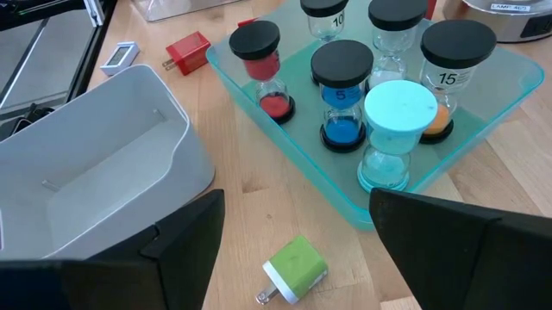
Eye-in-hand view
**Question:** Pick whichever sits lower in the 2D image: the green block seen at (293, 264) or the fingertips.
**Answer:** The green block seen at (293, 264)

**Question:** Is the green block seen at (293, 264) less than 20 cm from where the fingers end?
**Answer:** Yes

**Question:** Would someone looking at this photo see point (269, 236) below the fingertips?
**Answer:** Yes

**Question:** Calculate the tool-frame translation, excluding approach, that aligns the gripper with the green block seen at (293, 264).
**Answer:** Right: 0.3 cm, down: 9.0 cm

